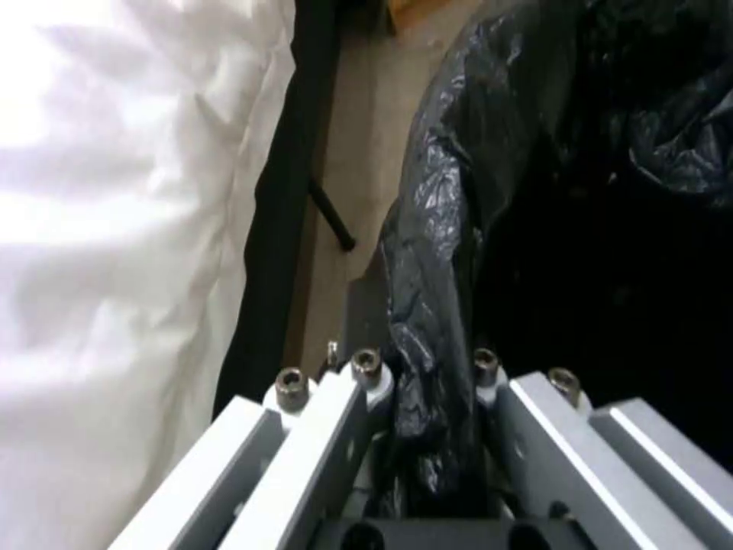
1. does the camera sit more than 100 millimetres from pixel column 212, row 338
Yep.
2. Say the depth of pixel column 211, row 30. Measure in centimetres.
37.6 centimetres.
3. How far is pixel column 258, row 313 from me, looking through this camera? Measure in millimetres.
447 millimetres.
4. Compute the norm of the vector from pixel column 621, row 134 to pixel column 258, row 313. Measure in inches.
15.0 inches.
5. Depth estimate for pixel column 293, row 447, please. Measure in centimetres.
7.5 centimetres.
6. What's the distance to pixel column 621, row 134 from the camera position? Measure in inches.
6.4 inches.
